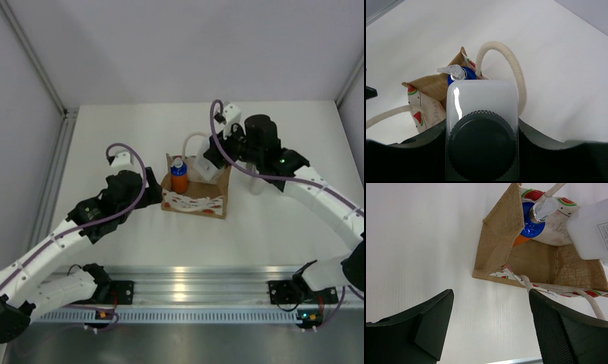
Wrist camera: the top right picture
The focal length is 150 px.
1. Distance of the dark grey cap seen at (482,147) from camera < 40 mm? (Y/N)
N
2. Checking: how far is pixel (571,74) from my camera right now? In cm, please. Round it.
I'd estimate 41 cm.
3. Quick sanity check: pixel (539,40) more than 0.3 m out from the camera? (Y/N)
Y
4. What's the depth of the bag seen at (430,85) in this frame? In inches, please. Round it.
Maybe 12 in.
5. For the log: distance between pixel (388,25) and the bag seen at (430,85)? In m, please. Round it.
Somewhere around 0.37 m.
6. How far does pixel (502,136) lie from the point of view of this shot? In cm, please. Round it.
I'd say 8 cm.
